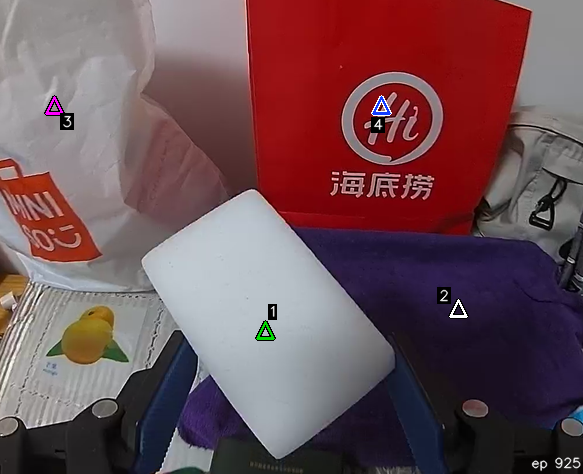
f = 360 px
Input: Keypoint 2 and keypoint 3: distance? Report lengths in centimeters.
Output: ~38 cm
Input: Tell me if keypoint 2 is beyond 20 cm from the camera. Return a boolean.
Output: true
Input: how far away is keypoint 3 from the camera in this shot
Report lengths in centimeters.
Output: ~17 cm
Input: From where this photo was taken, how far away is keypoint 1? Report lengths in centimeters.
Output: ~10 cm
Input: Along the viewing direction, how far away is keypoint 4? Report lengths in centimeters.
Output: ~26 cm
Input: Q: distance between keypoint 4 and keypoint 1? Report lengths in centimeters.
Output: ~22 cm
